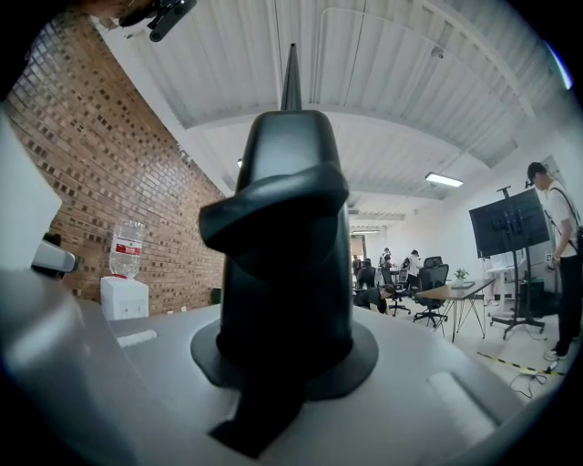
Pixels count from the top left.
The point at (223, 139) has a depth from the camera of 1.58 m.
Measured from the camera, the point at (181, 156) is 1.22 m away.
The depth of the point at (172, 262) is 1.18 m.
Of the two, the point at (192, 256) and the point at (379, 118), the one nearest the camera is the point at (379, 118).
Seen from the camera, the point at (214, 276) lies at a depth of 1.95 m.
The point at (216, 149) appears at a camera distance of 1.73 m.
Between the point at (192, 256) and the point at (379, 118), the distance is 2.72 m.
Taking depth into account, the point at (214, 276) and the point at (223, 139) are 2.04 m apart.
